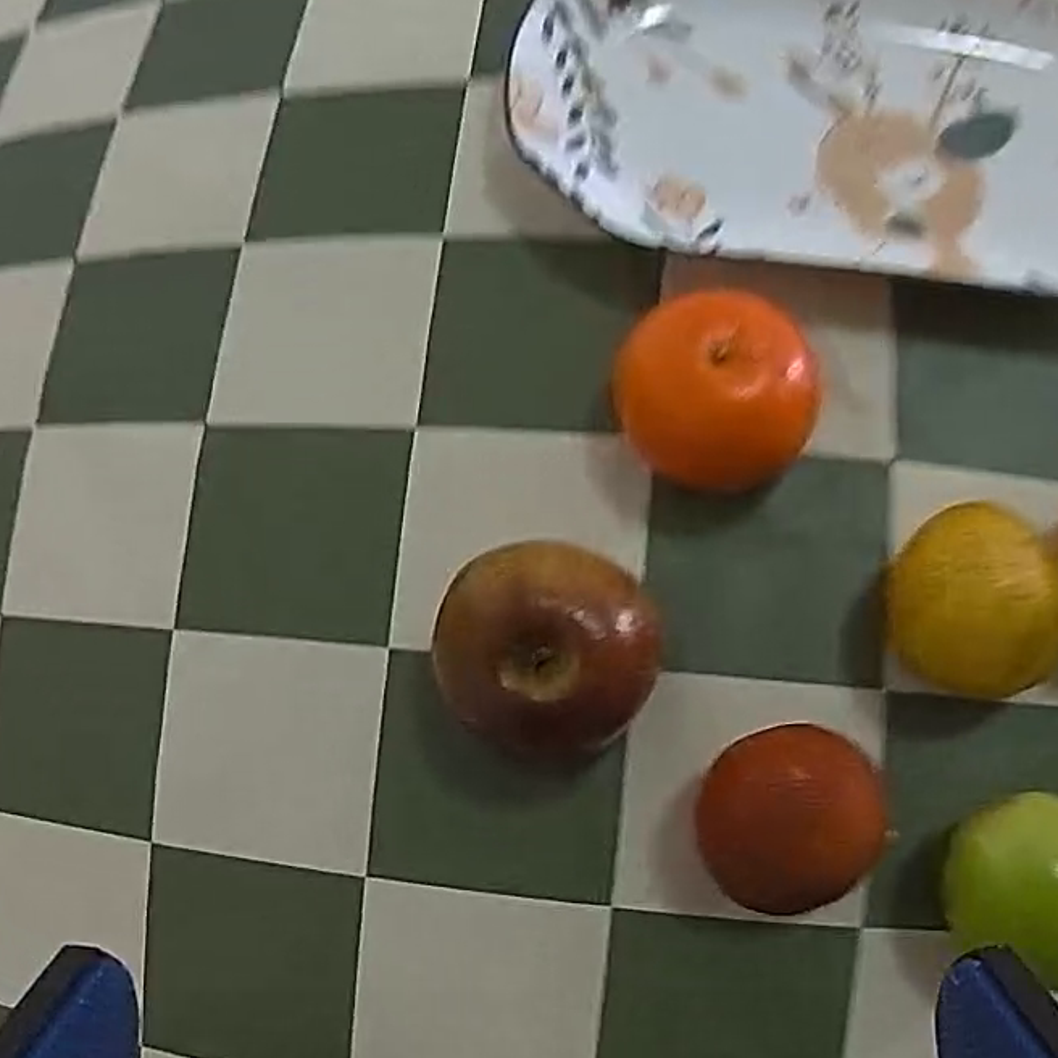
In an unaltered print of this photo, which half, left or right, should you tell a friend to check for the dark red fruit @ (792, 818)? -> right
If the picture were reflected across its vertical centre line, is the dark red fruit @ (792, 818) then to the right or left of the red apple? -> left
Moving your eyes downward from the top of the picture, which do you hit first: the dark red fruit @ (792, 818) or the red apple? -> the red apple
With y measured upward from the image's bottom edge, is the y of the dark red fruit @ (792, 818) greater than the y of the red apple? -> no
Could the gripper sweep through the whole left half of the photo and hit the part of the empty oval deer-print plate @ (873, 121)? -> no
If a grasp were aimed at the exact centre of this view, on which side of the gripper would the empty oval deer-print plate @ (873, 121) be, left or right? -> right
